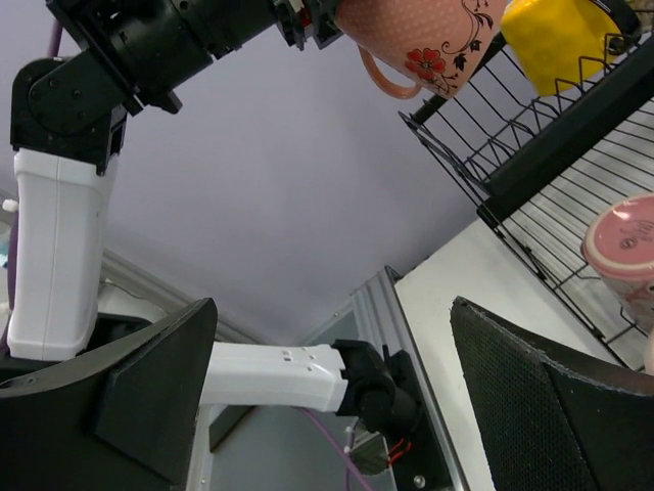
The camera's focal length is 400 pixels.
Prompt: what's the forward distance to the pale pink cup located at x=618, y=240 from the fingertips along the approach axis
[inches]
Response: Roughly 5.2 inches ahead of the tips.

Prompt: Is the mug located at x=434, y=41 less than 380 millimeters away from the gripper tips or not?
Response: Yes.

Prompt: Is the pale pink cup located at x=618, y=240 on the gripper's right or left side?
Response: Looks like right.

